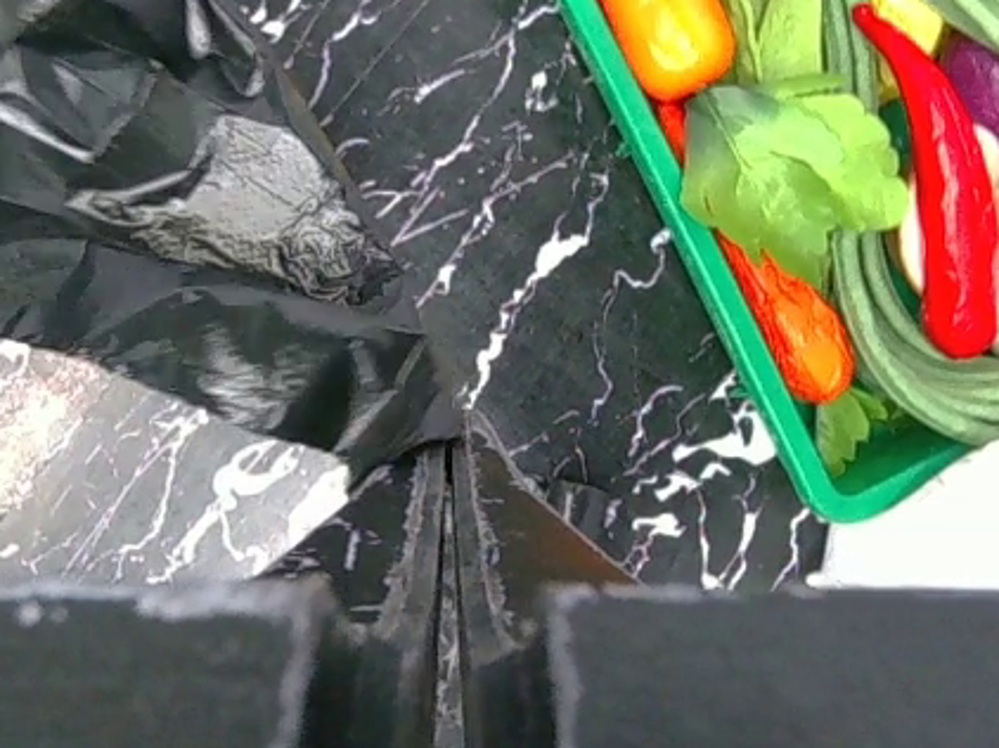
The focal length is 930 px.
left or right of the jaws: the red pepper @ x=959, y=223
right

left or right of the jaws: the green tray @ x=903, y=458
right

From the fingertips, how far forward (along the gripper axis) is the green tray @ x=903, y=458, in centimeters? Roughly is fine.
12 cm

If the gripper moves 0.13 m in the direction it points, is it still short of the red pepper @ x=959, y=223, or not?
yes

